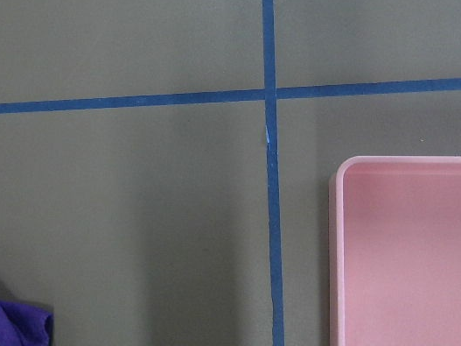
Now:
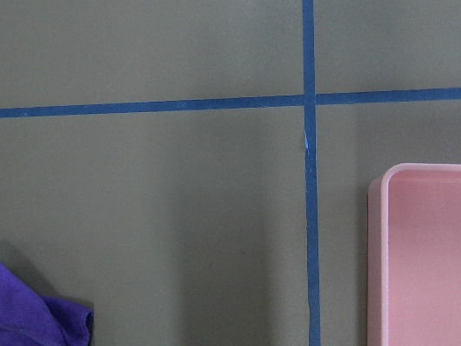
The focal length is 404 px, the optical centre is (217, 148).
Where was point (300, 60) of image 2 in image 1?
[260, 53]
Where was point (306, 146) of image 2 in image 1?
[267, 141]
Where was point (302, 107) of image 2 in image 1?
[263, 101]
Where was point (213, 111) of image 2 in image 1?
[174, 106]
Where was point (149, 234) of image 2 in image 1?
[109, 233]
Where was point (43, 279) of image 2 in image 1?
[0, 283]
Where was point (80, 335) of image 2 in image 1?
[39, 340]
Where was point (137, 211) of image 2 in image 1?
[97, 210]
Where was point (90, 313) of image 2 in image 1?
[49, 316]
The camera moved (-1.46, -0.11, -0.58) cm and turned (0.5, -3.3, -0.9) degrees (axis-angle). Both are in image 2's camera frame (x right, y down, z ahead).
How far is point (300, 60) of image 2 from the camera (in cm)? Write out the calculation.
In image 1: (260, 53)
Lens distortion: small
Corrected for the turn = (260, 53) rotated by (-0.5, 3.3, 0.9) degrees = (285, 57)
Parallax in x = 285 - 300 = -15 px
Pixels from centre = 285 - 217 = 68 px
Depth = (focal length * move right - pixels from centre * move ahead) / parallax = (404 * (-1.46) - 68 * (-0.58)) / (-15) = (-589.84 - (-39.44)) / (-15) = -550.4 / (-15) = 36.7 cm
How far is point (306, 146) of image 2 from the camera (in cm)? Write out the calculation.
In image 1: (267, 141)
Lens distortion: small
Corrected for the turn = (267, 141) rotated by (-0.5, 3.3, 0.9) degrees = (291, 145)
Parallax in x = 291 - 306 = -15 px
Pixels from centre = 291 - 217 = 74 px
Depth = (focal length * move right - pixels from centre * move ahead) / parallax = (404 * (-1.46) - 74 * (-0.58)) / (-15) = (-589.84 - (-42.92)) / (-15) = -546.92 / (-15) = 36.5 cm
